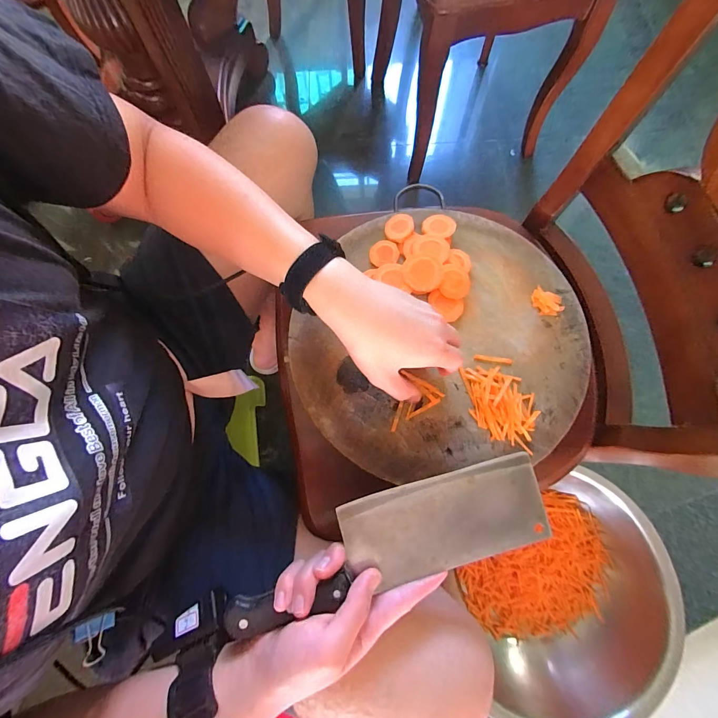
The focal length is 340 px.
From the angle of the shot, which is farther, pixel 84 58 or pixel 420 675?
pixel 420 675

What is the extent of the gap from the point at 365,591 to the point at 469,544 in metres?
0.10

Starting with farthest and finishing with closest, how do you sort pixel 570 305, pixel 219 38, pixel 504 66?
pixel 504 66 > pixel 219 38 > pixel 570 305

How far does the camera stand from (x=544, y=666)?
0.50 metres

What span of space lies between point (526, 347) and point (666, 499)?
2.510 ft

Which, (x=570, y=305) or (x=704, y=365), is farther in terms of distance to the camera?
(x=570, y=305)

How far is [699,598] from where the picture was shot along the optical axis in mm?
733

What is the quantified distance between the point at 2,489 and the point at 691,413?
0.52m

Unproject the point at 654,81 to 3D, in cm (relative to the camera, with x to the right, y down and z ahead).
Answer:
(26.9, -25.3, 30.7)

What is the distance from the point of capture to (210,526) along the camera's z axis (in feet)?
1.23

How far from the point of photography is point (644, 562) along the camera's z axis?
0.51 meters

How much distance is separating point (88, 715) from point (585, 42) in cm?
135.5

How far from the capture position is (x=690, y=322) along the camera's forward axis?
32.3 centimetres

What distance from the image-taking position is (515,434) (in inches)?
14.16

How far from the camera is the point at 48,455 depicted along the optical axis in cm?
20.6

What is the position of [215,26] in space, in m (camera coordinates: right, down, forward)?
(-0.427, -0.987, 0.996)

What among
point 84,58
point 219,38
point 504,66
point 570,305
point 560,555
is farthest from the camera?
point 504,66

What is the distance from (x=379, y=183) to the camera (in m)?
1.12

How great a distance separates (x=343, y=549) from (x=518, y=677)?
45.9 centimetres

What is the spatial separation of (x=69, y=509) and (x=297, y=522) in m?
0.25

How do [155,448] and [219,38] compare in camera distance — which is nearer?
[155,448]

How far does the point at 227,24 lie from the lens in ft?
3.31

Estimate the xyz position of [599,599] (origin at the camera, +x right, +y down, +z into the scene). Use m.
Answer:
(0.387, 0.386, 0.540)
